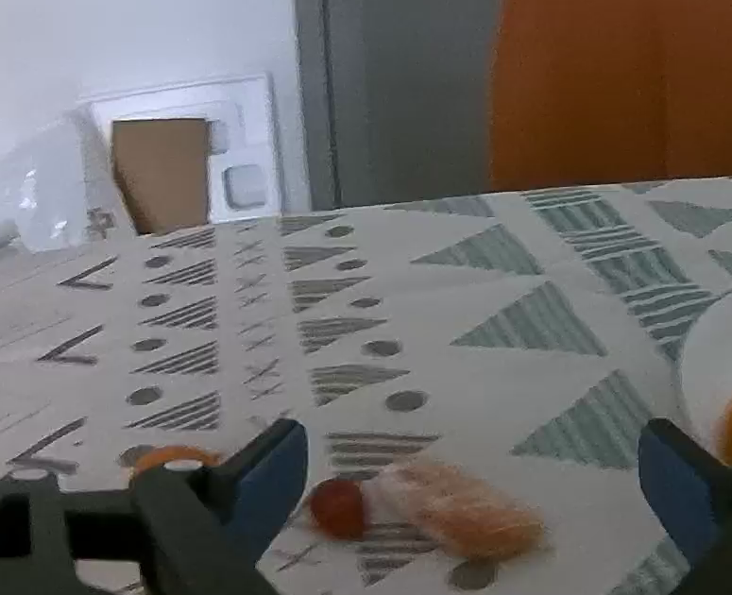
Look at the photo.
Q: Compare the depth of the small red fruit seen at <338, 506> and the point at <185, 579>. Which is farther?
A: the small red fruit seen at <338, 506>
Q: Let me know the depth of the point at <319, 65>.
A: 1593 millimetres
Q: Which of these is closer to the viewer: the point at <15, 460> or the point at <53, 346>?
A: the point at <15, 460>
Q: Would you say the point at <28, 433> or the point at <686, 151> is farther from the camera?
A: the point at <686, 151>
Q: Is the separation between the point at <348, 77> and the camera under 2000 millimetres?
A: yes
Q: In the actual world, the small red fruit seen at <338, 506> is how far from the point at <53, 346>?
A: 221 millimetres
